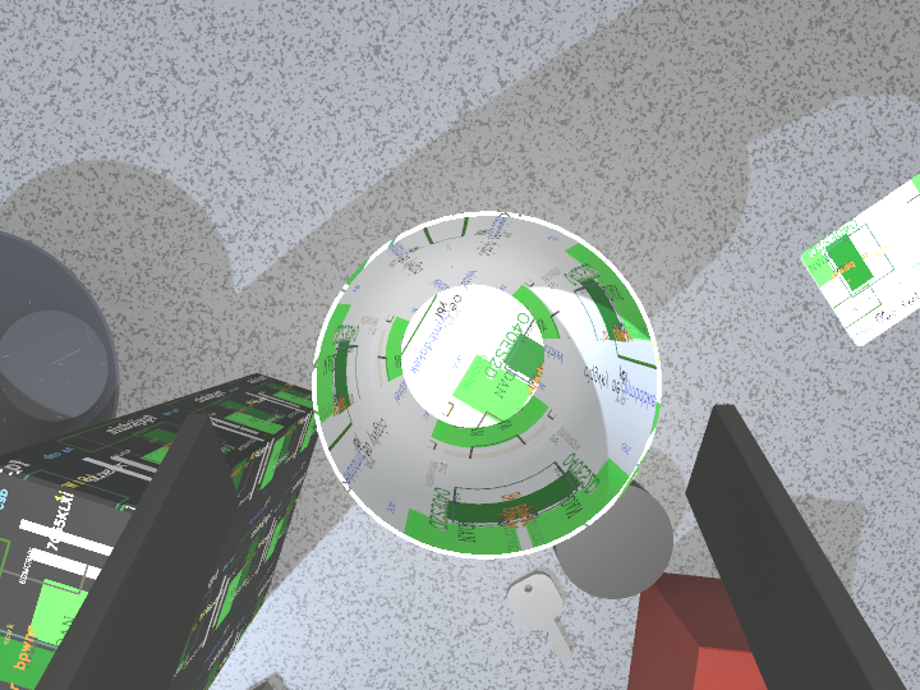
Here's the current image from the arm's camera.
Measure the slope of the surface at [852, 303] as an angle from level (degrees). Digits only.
0

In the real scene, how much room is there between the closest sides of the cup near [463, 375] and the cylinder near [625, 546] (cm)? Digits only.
4

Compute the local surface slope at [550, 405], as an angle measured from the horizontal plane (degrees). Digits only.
76

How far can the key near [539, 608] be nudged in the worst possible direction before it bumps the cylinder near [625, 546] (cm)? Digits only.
1

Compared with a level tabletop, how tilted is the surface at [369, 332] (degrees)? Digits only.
82

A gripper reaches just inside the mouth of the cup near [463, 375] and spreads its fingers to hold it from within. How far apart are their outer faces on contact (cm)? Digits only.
10

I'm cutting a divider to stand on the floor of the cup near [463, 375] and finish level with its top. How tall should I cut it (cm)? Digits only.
11

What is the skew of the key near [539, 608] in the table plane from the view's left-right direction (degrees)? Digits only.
62

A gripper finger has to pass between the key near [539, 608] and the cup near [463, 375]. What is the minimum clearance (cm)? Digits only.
7

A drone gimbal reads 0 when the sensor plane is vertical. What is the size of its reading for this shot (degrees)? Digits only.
86

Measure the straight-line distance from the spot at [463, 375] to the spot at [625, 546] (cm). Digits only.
11

